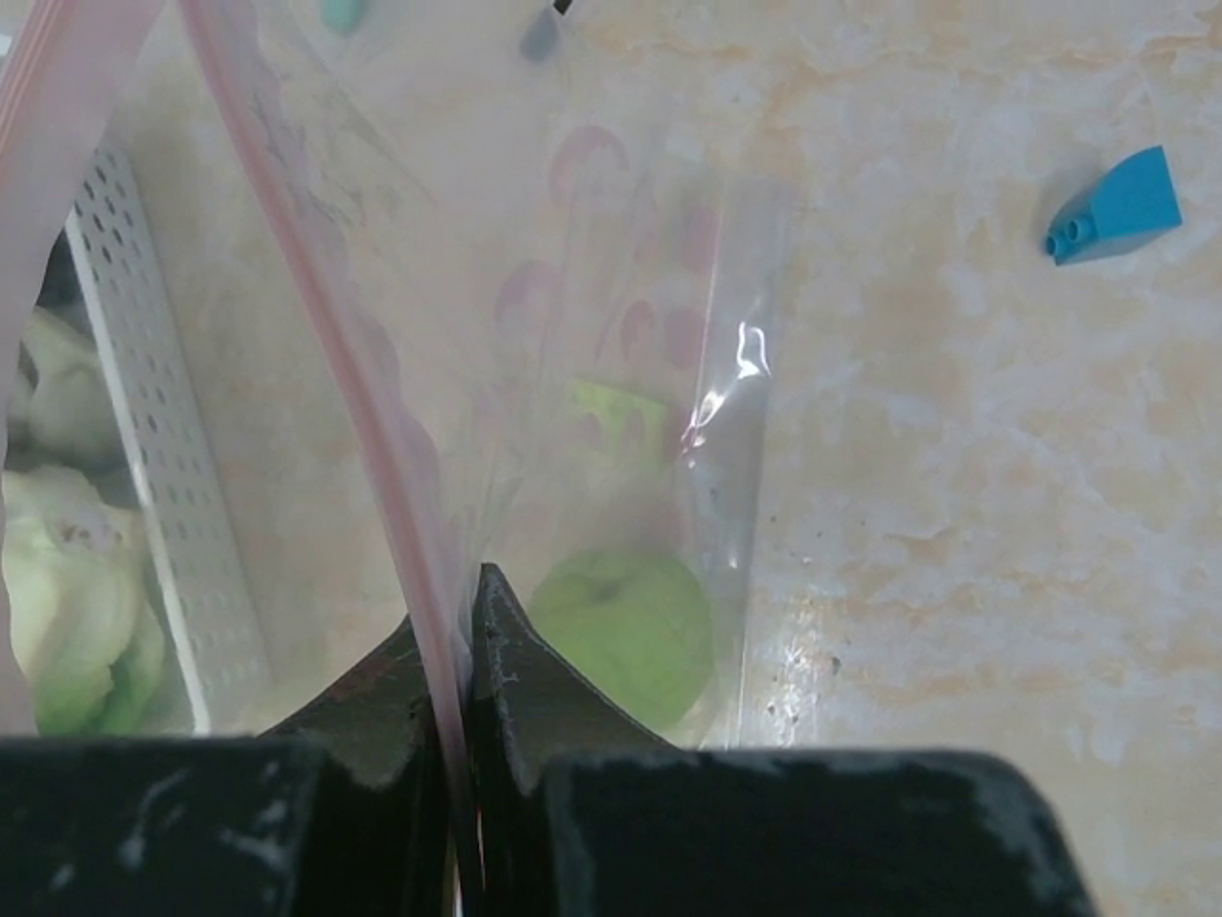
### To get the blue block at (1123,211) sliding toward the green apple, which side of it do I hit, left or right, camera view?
Right.

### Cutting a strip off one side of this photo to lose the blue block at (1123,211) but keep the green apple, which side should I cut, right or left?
Right.

